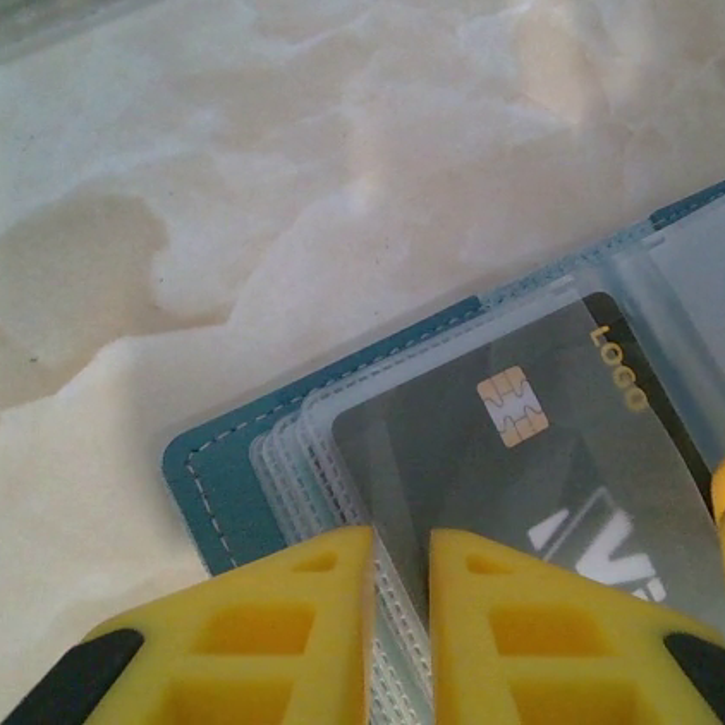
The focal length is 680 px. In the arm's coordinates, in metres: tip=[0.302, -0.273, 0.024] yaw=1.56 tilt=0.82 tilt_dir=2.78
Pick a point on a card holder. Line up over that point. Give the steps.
Card holder: at (222, 483)
Going straight down, the gripper lands at: (397, 564)
Error right in the picture ≈ -0.024 m
Error up in the picture ≈ 0.011 m
Picture right, in the arm's axes = (cos(yaw), sin(yaw)) = (cos(1.56), sin(1.56)) = (0.011, 1.000)
Picture up, in the arm's axes = (-sin(yaw), cos(yaw)) = (-1.000, 0.011)
Move = error right × picture right + error up × picture up = -0.024 × (0.011, 1.000) + 0.011 × (-1.000, 0.011) = (-0.011, -0.024) m
Goal = tip + move = (0.302, -0.273) + (-0.011, -0.024) = (0.291, -0.297) m
Distance to move = √((-0.011)² + (-0.024)²) = 0.026 m
Lined up before the move (within 0.02 m)? 0.026 ≥ 0.02, so no
